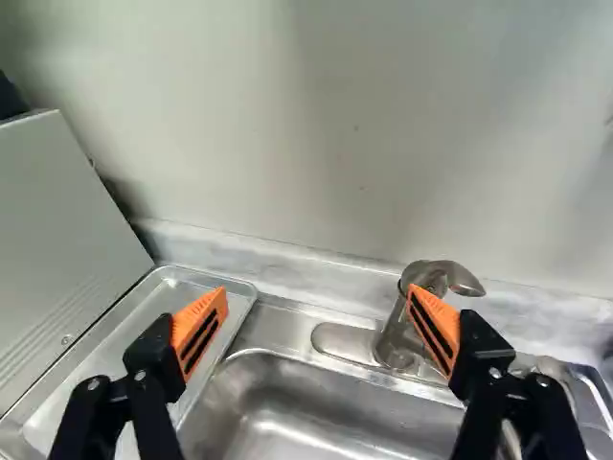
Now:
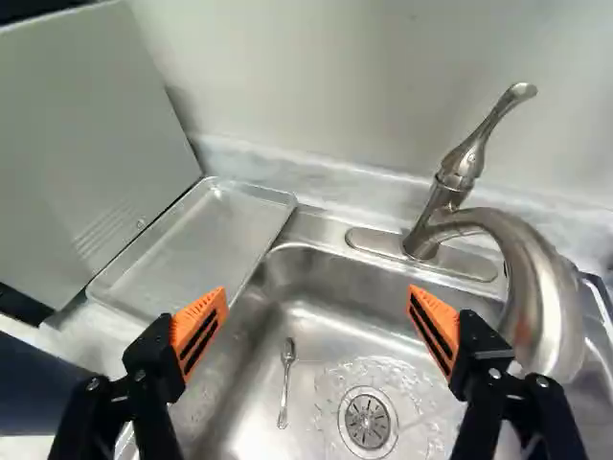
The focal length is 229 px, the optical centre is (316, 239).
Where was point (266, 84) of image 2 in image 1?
[219, 180]
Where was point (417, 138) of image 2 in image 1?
[378, 231]
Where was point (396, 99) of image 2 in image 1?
[351, 196]
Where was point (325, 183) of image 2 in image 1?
[288, 272]
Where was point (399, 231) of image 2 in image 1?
[373, 325]
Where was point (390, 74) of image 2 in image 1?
[342, 175]
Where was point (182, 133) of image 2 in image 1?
[128, 228]
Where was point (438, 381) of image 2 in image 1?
out of view
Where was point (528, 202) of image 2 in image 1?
[504, 293]
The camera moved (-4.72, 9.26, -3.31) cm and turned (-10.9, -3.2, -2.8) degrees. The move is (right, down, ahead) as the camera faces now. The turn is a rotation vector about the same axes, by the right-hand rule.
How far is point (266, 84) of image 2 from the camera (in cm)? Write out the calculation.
In image 1: (219, 180)
Lens distortion: small
Without the rotation = (219, 180) rotated by (10.9, 3.2, 2.8) degrees = (232, 128)
Parallax in y = 128 - 84 = 44 px
Pixels from centre = 128 - 239 = -111 px
Depth = (focal length · move down - pixels from centre · move ahead) / parallax = (229 · 9.26 - (-111) · (-3.31)) / 44 = (2120.54 - 367.41) / 44 = 1753.13 / 44 = 39.8 cm
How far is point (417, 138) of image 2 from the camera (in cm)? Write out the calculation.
In image 1: (378, 231)
Lens distortion: small
Without the rotation = (378, 231) rotated by (10.9, 3.2, 2.8) degrees = (395, 190)
Parallax in y = 190 - 138 = 52 px
Pixels from centre = 190 - 239 = -49 px
Depth = (focal length · move down - pixels from centre · move ahead) / parallax = (229 · 9.26 - (-49) · (-3.31)) / 52 = (2120.54 - 162.19) / 52 = 1958.35 / 52 = 37.7 cm
